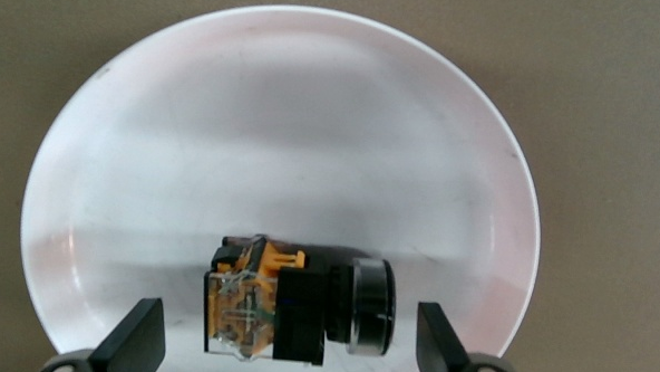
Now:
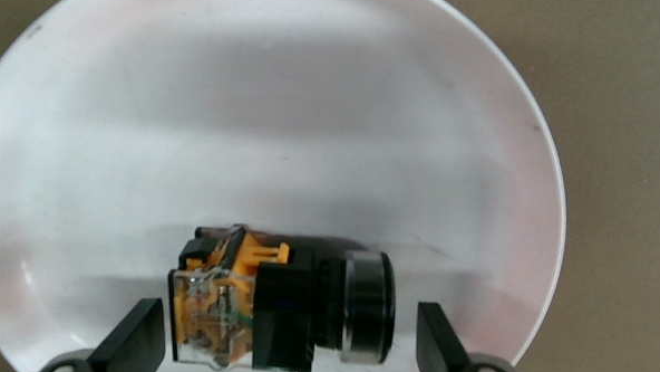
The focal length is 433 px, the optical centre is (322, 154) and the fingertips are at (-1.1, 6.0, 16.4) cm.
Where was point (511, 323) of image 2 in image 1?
[496, 321]
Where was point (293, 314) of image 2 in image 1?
[309, 311]
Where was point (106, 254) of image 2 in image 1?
[144, 257]
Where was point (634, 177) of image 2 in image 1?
[601, 196]
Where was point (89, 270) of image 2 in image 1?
[128, 271]
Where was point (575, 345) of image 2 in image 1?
[553, 342]
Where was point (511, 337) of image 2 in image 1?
[496, 333]
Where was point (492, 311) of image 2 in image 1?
[480, 309]
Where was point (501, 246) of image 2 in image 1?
[486, 253]
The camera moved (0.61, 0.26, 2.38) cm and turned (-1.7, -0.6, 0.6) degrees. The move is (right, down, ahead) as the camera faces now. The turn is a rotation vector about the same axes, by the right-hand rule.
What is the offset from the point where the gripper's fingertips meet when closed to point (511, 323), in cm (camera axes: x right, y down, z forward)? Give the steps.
In image 1: (496, 321)
Lens distortion: small
With the camera's turn undone = (496, 321) rotated by (1.7, 0.6, -0.6) degrees = (501, 305)
Disparity in y = 305 − 323 = -18 px
Pixels from centre = 305 − 154 = 151 px
Depth = (focal length × move down − pixels from centre × move ahead) / disparity = (433 × 0.26 − 151 × 2.38) / (-18) = (112.58 − 359.38) / (-18) = -246.8 / (-18) = 13.7 cm
Right of the camera = (x − centre x) × depth / focal length = (511 − 322) × 13.7 / 433 = 6.0 cm
Down from the camera = (y − centre y) × depth / focal length = (323 − 154) × 13.7 / 433 = 5.3 cm
Offset = (right, down, depth) − fingertips = (6.0, 5.3, 13.7) − (-1.1, 6.0, 16.4) = (7.1, -0.7, -2.7) cm
If I closed now, would that point be between the fingertips? no
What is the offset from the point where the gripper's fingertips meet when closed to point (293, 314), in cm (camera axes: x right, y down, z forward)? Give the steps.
In image 1: (309, 311)
Lens distortion: small
With the camera's turn undone = (309, 311) rotated by (1.7, 0.6, -0.6) degrees = (315, 297)
Disparity in x = 315 − 293 = 22 px
Pixels from centre = 315 − 322 = -7 px
Depth = (focal length × move right − pixels from centre × move ahead) / disparity = (433 × 0.61 − (-7) × 2.38) / 22 = (264.13 − (-16.66)) / 22 = 280.79 / 22 = 12.8 cm
Right of the camera = (x − centre x) × depth / focal length = (293 − 322) × 12.8 / 433 = -0.9 cm
Down from the camera = (y − centre y) × depth / focal length = (314 − 154) × 12.8 / 433 = 4.7 cm
Offset = (right, down, depth) − fingertips = (-0.9, 4.7, 12.8) − (-1.1, 6.0, 16.4) = (0.2, -1.3, -3.6) cm
If I closed now, would that point be between the fingertips? maybe
